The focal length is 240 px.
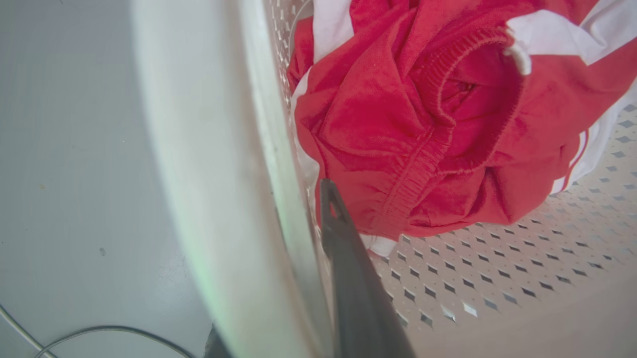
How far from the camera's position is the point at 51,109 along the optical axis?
1.216ft

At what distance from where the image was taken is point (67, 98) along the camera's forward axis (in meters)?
0.373

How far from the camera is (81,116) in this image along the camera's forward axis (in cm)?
37.7

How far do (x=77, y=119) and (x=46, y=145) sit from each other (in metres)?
0.067

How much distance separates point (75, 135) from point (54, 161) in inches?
2.06

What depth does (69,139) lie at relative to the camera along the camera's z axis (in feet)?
1.230

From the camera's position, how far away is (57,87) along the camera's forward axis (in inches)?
14.57

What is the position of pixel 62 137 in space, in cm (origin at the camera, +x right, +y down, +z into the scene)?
(-41.2, -5.4, 37.4)

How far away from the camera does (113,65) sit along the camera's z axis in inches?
14.94

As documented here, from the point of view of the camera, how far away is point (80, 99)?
0.376 metres

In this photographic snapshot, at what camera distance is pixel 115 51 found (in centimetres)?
37.8

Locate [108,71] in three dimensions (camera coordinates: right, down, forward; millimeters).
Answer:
(-338, -162, 379)
